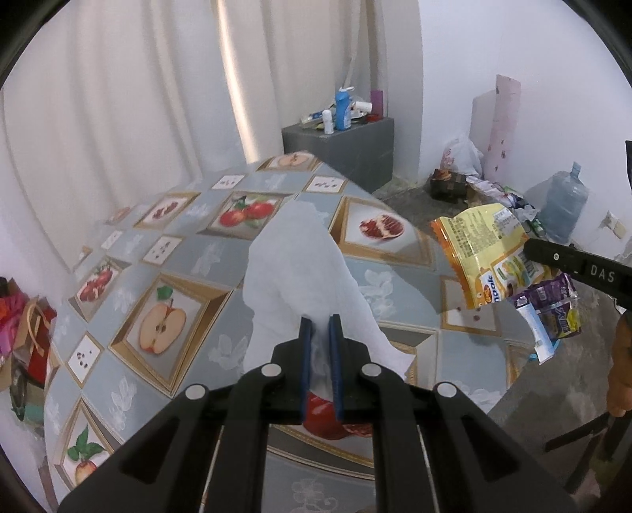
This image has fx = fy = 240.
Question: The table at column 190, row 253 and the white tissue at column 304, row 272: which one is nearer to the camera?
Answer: The white tissue

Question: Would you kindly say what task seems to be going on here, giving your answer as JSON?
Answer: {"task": "clearing items off a table with grippers"}

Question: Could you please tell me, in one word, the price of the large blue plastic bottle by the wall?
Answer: Unknown

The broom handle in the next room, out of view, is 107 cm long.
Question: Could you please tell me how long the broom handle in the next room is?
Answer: 107 cm

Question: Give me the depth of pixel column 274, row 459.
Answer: About 12.6cm

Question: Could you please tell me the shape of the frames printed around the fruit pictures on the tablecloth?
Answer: Four-sided, like squares or diamonds

